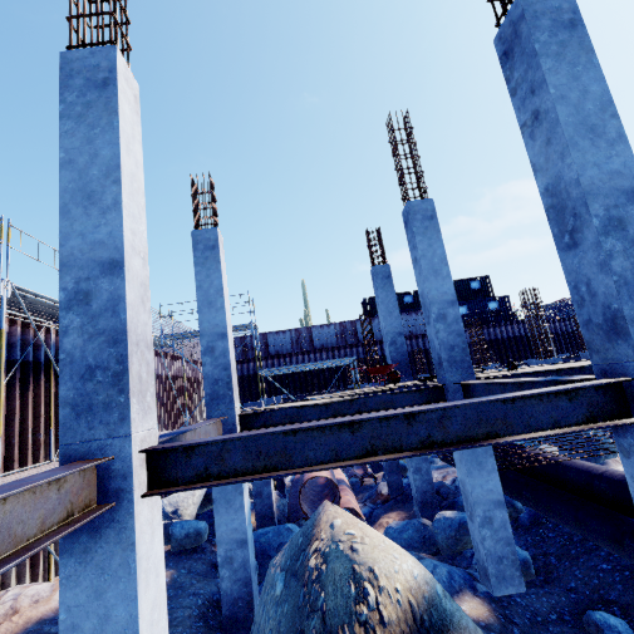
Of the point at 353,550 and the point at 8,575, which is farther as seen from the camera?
the point at 8,575

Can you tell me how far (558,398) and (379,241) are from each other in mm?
11567

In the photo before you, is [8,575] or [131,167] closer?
[131,167]

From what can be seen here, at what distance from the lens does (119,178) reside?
379 centimetres

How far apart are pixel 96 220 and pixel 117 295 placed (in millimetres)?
792

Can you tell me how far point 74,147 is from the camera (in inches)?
151

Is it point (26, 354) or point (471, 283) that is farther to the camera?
point (471, 283)

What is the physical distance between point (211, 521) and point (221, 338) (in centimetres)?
724

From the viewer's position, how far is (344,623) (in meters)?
4.41

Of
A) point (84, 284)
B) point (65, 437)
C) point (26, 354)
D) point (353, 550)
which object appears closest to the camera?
point (65, 437)

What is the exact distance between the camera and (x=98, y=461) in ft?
10.2

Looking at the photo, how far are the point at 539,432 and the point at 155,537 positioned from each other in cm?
356

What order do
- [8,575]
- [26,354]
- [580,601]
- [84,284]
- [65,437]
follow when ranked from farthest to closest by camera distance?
[26,354]
[8,575]
[580,601]
[84,284]
[65,437]

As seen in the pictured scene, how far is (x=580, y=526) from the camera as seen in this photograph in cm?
828

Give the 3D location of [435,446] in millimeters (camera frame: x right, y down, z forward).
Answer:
(1046, 1146, 3715)

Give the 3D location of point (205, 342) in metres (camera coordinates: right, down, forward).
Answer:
(-2.40, 0.52, 8.53)

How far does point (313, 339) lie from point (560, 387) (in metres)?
32.2

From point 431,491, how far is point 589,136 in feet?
37.6

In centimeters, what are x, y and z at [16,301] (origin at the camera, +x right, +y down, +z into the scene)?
(-728, -37, 945)

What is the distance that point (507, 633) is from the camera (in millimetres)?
7761

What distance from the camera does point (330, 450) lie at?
12.1 ft

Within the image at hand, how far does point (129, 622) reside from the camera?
3166mm

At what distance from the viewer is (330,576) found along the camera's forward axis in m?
4.64
